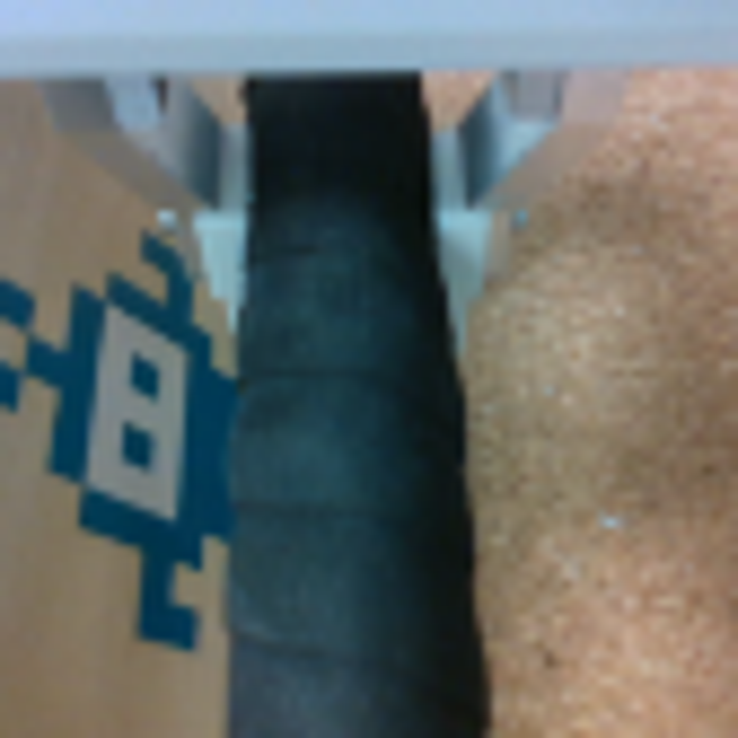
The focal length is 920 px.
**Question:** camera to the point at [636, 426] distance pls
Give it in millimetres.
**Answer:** 255 millimetres

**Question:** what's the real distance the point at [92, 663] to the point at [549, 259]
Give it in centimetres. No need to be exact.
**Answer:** 19 centimetres

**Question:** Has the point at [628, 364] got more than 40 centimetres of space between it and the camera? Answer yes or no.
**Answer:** No

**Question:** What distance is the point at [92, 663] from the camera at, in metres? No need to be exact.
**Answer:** 0.16 metres

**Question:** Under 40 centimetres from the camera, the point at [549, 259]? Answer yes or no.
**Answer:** Yes

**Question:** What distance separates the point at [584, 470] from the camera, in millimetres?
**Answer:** 257 millimetres

